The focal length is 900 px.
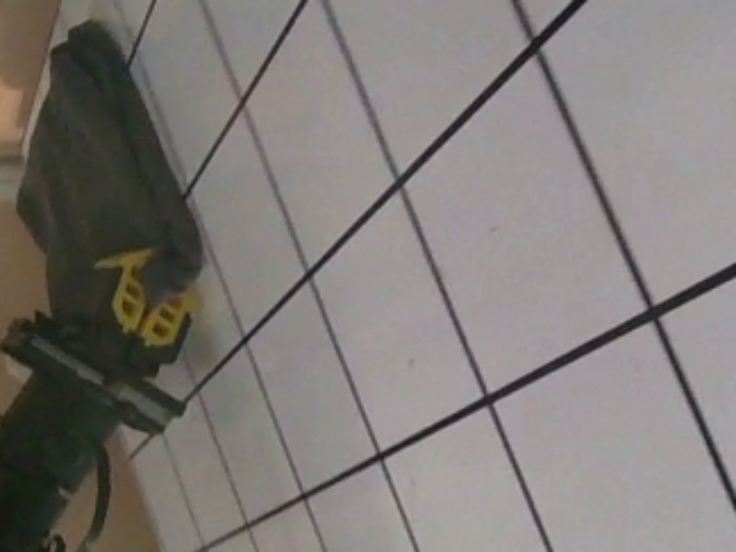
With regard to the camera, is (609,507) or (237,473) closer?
(609,507)

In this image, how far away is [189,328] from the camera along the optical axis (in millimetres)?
619

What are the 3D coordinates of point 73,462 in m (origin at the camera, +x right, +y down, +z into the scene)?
(-0.161, 0.104, 0.510)

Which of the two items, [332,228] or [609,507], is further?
[332,228]

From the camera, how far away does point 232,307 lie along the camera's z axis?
55.7 centimetres

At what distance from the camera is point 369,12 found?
0.386 m

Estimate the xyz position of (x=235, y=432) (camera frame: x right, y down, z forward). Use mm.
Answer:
(-86, 103, 593)

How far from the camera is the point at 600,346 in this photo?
0.307 meters

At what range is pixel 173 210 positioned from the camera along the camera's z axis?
0.571m

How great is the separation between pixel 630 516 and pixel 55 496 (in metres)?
0.331

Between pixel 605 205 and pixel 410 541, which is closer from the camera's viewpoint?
pixel 605 205

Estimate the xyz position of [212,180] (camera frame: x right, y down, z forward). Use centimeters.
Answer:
(-8.9, -5.4, 54.4)

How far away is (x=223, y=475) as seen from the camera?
2.045 feet

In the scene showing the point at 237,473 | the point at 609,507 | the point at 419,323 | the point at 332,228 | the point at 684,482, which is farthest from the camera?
the point at 237,473

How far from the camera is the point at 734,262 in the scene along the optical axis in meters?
0.255

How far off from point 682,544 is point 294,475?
11.29 inches

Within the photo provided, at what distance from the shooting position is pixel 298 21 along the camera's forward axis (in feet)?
1.419

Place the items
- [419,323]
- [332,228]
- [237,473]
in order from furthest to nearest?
[237,473]
[332,228]
[419,323]

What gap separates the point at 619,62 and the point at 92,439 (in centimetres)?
36.9

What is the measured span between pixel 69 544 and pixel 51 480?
326 millimetres

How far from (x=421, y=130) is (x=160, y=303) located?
0.831ft

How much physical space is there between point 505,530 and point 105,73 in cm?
39.7

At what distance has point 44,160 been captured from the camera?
68.0cm
